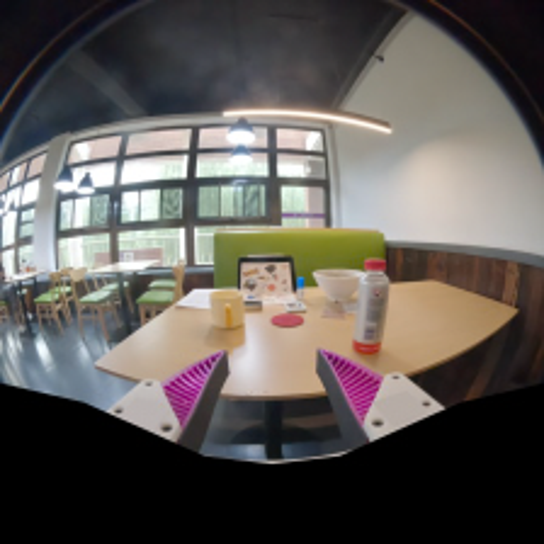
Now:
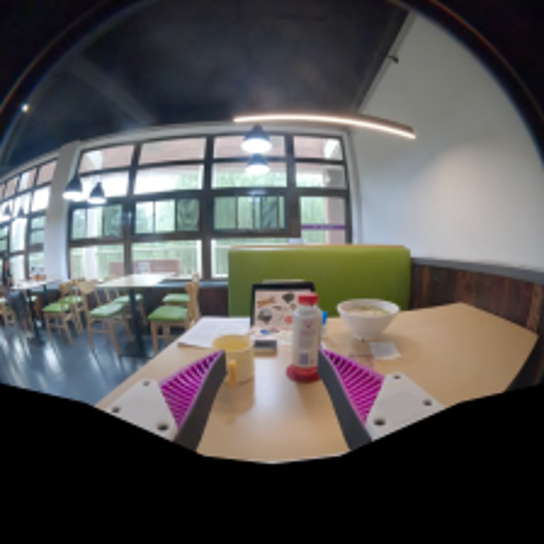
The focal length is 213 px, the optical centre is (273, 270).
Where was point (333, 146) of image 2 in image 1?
[315, 139]
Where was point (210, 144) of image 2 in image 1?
[195, 135]
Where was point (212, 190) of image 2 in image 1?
[196, 180]
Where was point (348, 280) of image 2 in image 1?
[325, 260]
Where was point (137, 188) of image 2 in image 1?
[123, 178]
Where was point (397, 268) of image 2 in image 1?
[371, 248]
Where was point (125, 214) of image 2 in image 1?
[111, 204]
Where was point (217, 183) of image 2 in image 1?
[200, 173]
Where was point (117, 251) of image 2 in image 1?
[103, 241]
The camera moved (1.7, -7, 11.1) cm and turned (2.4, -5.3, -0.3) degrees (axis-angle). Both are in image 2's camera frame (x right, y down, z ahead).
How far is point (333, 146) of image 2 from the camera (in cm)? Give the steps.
In image 1: (315, 139)
Lens distortion: too large to triangulate
Estimated depth ≈ 304.5 cm
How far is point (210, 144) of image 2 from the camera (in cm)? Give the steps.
In image 1: (195, 135)
Lens distortion: too large to triangulate
Estimated depth ≈ 284.4 cm
